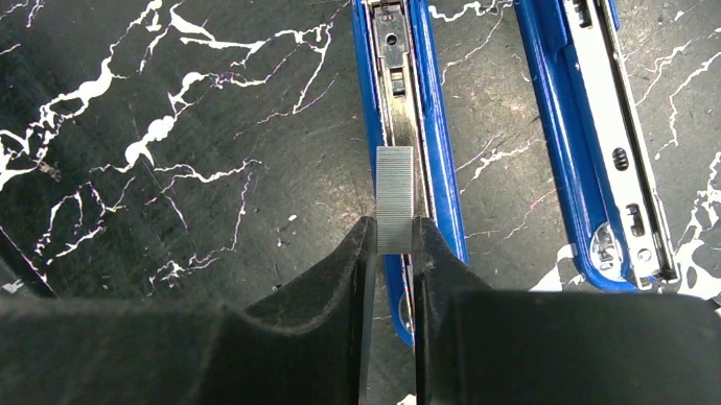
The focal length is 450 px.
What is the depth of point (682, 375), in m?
0.030
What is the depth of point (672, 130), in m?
0.192
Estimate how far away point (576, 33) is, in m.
0.163
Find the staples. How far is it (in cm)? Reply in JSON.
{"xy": [395, 198], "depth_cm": 14.5}
